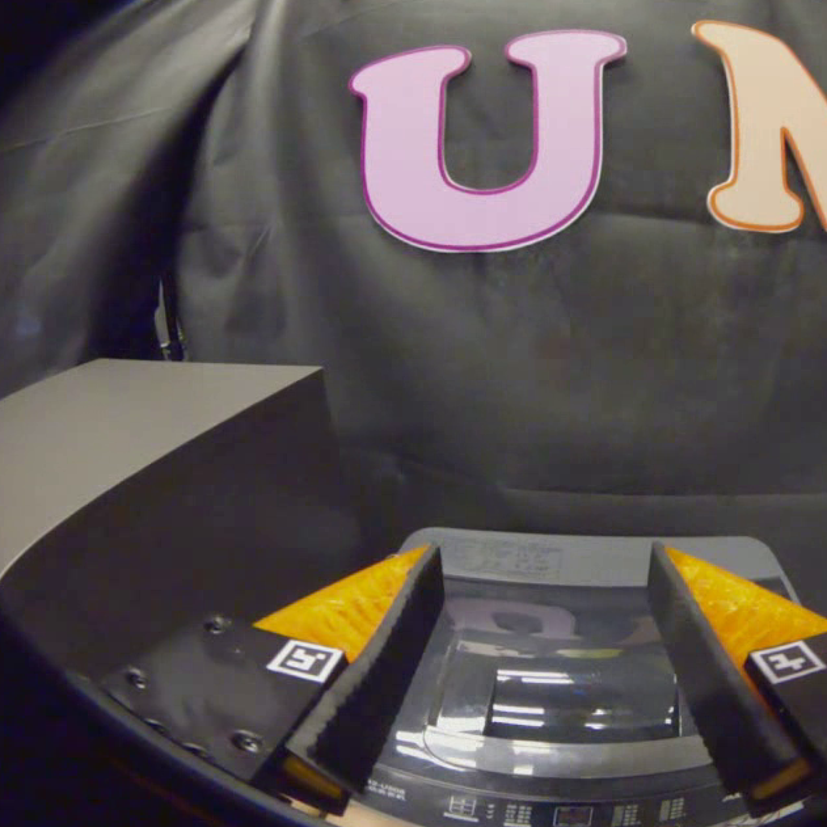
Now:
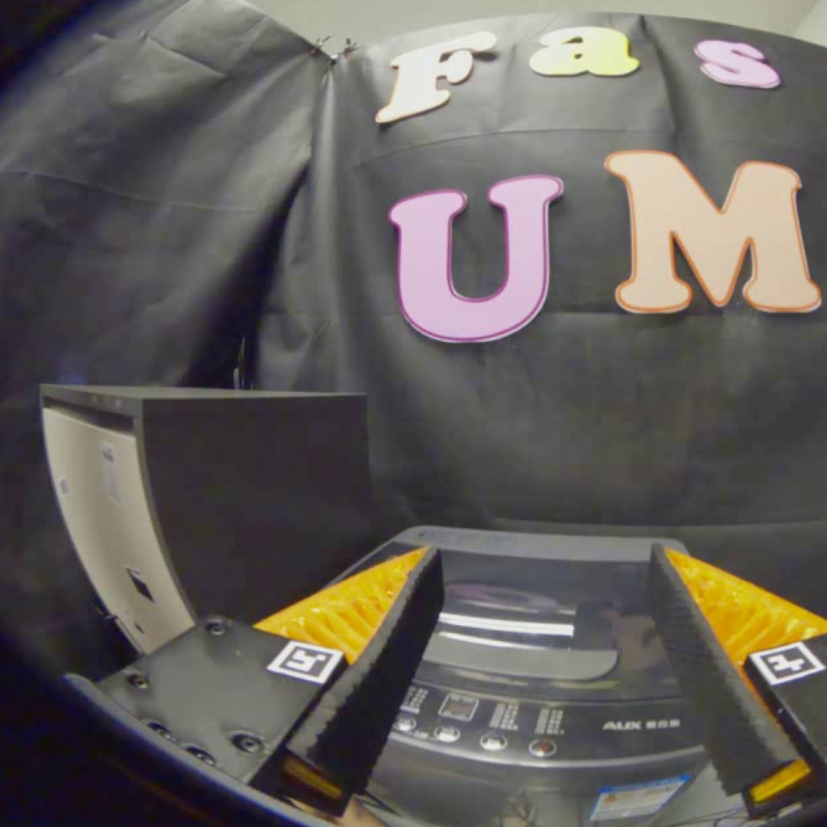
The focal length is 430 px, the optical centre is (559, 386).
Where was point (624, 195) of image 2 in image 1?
[718, 71]
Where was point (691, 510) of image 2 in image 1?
[752, 477]
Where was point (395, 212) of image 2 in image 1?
[359, 79]
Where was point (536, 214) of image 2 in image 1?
[584, 78]
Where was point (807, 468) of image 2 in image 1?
out of view
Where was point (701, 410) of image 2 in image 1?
[786, 363]
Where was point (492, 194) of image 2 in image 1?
[512, 50]
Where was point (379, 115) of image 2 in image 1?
out of view
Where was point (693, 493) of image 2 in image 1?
[758, 459]
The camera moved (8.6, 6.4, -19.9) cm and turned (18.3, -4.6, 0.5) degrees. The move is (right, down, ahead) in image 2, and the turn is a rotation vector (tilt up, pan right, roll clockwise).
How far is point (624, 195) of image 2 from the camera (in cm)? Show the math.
Same point in image 1: (718, 71)
Lens distortion: too large to triangulate
Depth ≈ 58.5 cm
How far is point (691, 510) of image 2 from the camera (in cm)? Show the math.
Same point in image 1: (752, 477)
Lens distortion: too large to triangulate
Depth ≈ 62.0 cm
